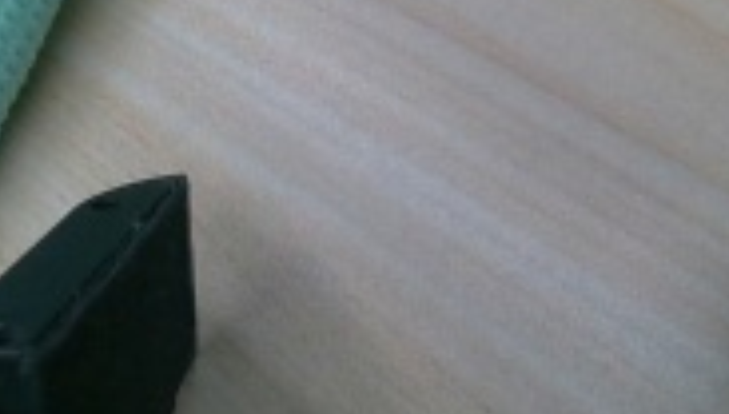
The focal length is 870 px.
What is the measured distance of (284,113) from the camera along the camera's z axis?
0.392 feet

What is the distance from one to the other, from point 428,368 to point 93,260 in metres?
0.046

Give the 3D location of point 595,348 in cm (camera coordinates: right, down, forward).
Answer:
(2.8, 1.7, 10.3)

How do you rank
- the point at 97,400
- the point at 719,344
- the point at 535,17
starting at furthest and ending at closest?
1. the point at 535,17
2. the point at 719,344
3. the point at 97,400

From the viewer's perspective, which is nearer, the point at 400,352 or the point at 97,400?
the point at 97,400

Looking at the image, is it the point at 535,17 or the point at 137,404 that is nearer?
the point at 137,404

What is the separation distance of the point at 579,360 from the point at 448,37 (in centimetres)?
4.9

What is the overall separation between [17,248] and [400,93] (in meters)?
0.053

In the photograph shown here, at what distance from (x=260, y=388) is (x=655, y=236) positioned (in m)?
0.052

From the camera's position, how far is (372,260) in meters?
0.110

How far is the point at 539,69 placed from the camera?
0.392 ft

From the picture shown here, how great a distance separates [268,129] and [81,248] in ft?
0.157

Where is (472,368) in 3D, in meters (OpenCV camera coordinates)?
(0.013, 0.019, 0.104)

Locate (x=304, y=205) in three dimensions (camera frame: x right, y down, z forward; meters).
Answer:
(-0.008, 0.000, 0.114)

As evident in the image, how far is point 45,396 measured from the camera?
6.1cm

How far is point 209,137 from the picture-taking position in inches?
4.68

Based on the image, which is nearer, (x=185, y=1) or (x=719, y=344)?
(x=719, y=344)

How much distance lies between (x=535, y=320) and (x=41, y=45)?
8.0 centimetres

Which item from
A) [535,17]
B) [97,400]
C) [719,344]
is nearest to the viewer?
[97,400]

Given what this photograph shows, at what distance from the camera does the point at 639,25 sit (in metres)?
0.121

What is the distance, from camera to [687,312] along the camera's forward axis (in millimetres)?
104

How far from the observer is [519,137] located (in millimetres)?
116

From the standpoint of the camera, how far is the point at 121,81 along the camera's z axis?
0.404 ft
